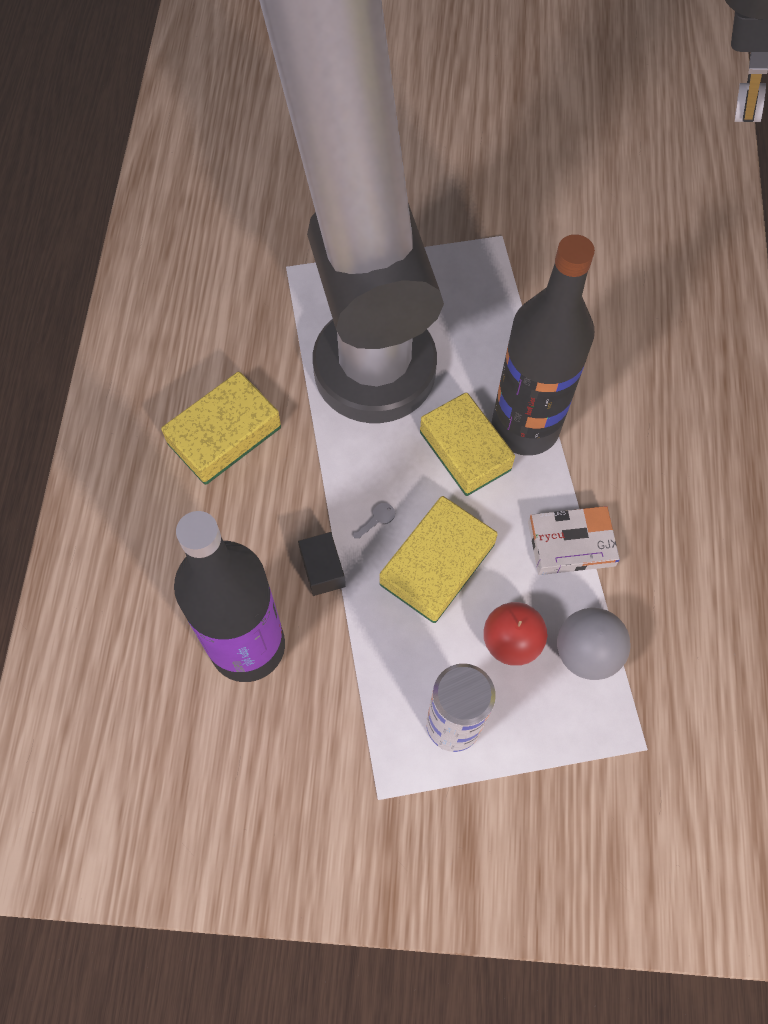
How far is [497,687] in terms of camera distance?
97.3 cm

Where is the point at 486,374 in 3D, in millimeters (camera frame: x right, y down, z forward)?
(115, -155, 1115)

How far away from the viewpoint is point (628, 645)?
3.076 ft

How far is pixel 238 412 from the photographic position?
3.463 feet

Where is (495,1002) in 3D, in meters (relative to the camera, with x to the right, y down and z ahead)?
(0.187, 0.823, 1.664)

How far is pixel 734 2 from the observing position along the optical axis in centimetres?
75.8

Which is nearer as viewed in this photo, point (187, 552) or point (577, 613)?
point (187, 552)

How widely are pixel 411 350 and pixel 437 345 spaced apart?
0.250 ft

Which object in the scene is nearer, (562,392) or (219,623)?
(219,623)

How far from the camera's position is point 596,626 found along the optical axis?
3.043 ft

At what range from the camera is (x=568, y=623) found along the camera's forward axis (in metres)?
0.946

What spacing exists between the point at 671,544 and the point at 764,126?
1.822 m

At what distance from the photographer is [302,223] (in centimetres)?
120.1

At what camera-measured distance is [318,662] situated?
985 millimetres

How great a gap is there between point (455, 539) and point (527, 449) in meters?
0.139

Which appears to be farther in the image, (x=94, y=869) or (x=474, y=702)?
(x=94, y=869)

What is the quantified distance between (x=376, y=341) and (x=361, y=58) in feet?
1.043
